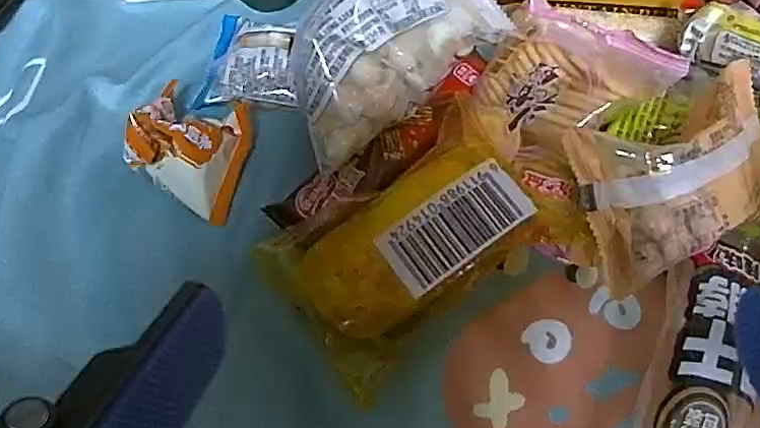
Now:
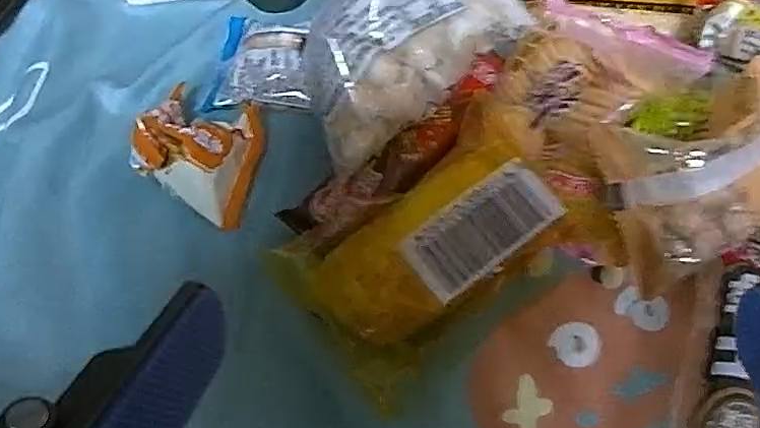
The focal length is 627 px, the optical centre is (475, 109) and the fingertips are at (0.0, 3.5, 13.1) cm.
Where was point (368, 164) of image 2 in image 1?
[350, 162]
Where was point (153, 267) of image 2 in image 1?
[148, 265]
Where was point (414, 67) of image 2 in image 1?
[395, 69]
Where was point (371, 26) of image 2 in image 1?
[353, 29]
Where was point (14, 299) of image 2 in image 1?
[11, 295]
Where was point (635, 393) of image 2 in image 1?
[606, 391]
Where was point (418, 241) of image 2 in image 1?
[393, 237]
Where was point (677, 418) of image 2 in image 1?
[643, 416]
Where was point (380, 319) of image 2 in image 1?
[357, 313]
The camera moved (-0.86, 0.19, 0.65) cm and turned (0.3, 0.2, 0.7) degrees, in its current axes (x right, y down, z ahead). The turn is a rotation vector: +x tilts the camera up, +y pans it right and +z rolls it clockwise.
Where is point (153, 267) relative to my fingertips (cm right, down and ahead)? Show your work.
In image 1: (148, 265)
Lens distortion: too large to triangulate
Estimated depth ≈ 22.3 cm
Right of the camera ≈ -13.0 cm
Down from the camera ≈ 6.4 cm
Offset = (right, down, depth) - fingertips = (-13.0, 6.4, 22.3) - (0.0, 3.5, 13.1) = (-13.0, 2.9, 9.2) cm
Would the fingertips close on that exact spot? no
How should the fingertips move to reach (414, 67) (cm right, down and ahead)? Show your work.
In image 1: (395, 69)
Lens distortion: small
Without the rotation = (395, 69) rotated by (-0.3, -0.2, -0.7) degrees = (392, 73)
Disparity in x = 392 - 414 = -22 px
Pixels from centre = 392 - 475 = -83 px
Depth = (focal length · move right - pixels from centre · move ahead) / disparity = (627 · (-0.86) - (-83) · 0.65) / (-22) = (-539.22 - (-53.95)) / (-22) = -485.27 / (-22) = 22.1 cm
Right of the camera = (x - centre x) · depth / focal length = (414 - 475) · 22.1 / 627 = -2.2 cm
Down from the camera = (y - centre y) · depth / focal length = (67 - 109) · 22.1 / 627 = -1.5 cm
Offset = (right, down, depth) - fingertips = (-2.2, -1.5, 22.1) - (0.0, 3.5, 13.1) = (-2.2, -5.0, 9.0) cm
Would the fingertips close on that exact spot? no
